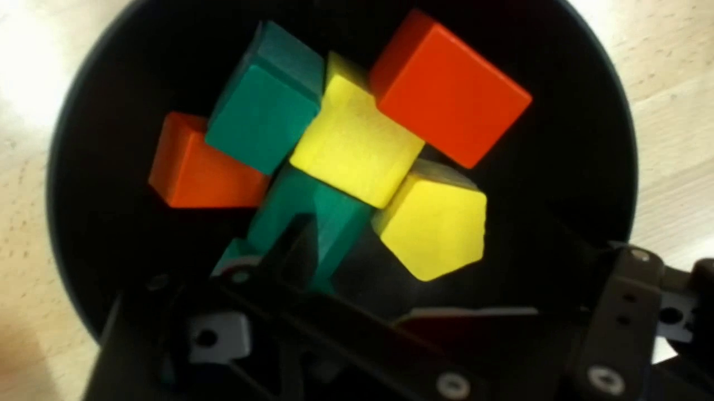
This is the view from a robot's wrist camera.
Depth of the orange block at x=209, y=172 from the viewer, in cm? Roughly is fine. 14 cm
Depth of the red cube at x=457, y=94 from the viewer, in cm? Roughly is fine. 12 cm
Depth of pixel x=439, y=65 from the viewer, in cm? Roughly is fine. 12 cm
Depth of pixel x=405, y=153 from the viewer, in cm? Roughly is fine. 14 cm
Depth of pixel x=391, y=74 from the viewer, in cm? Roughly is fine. 13 cm
